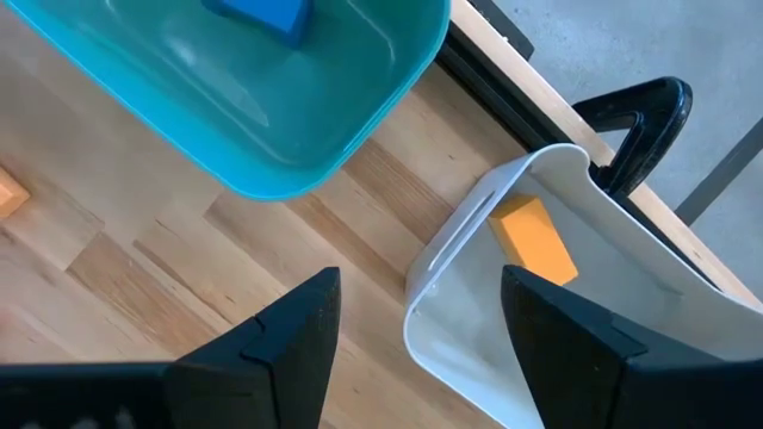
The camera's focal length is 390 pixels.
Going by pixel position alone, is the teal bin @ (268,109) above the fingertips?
yes
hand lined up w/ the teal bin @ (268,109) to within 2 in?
no
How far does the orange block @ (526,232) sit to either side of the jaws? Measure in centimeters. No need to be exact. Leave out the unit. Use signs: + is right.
+8
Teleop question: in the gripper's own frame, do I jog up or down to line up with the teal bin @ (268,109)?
up
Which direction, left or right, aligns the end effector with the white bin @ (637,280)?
right
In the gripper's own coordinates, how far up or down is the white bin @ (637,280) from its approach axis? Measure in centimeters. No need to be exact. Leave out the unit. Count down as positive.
+9
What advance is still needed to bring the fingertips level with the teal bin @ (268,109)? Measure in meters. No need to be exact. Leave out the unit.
0.17
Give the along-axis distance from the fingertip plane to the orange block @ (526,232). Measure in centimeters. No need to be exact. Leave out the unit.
13
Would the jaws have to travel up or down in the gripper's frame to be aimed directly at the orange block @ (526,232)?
down
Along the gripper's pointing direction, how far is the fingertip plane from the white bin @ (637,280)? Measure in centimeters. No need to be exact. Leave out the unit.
16
